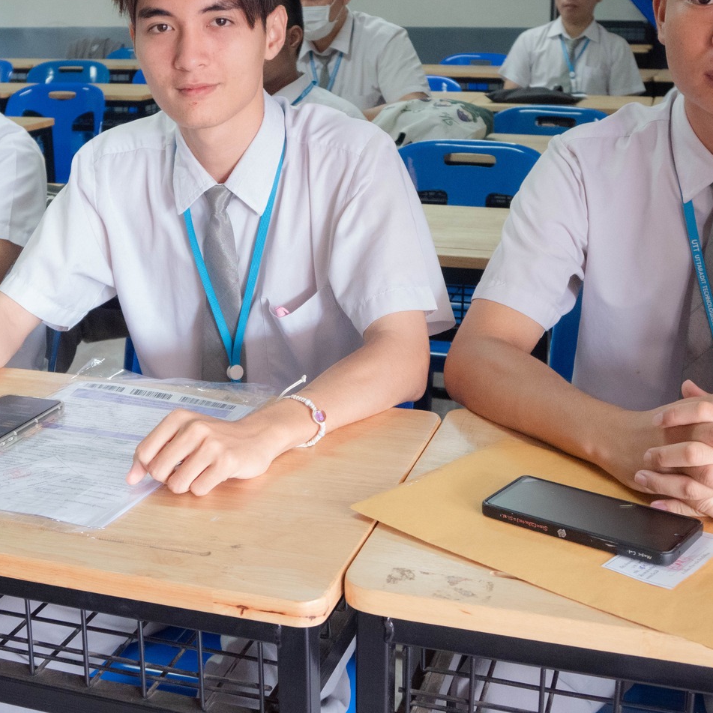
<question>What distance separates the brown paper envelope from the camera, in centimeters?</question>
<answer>93.7 cm</answer>
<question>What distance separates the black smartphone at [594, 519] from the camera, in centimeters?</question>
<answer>98.0 cm</answer>
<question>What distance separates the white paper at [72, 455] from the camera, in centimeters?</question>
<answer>114.2 cm</answer>
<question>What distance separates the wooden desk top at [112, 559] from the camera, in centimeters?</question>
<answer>96.5 cm</answer>
